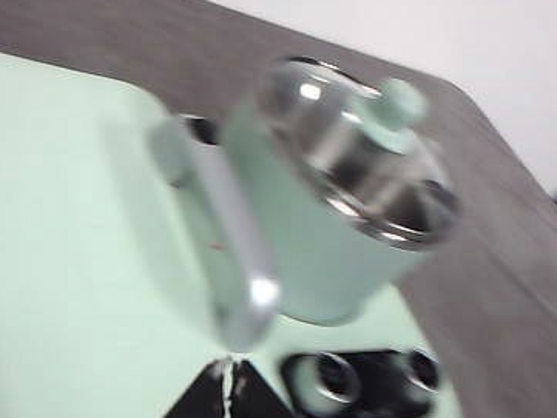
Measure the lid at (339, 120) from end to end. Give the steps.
True span ≈ 15.3 cm
Endpoints: (273, 66), (456, 216)
Span in the image = √((456 - 273)² + (216 - 66)²) = 237 px
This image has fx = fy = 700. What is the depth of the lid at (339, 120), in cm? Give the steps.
Distance = focal length · true span / span in the image = 700 · 15.3 / 237 = 45.2 cm
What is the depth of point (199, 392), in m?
0.107
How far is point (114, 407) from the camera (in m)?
0.283
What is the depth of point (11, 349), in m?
0.276
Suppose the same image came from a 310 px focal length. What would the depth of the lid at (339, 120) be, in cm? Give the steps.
Distance = focal length · true span / span in the image = 310 · 15.3 / 237 = 20.0 cm
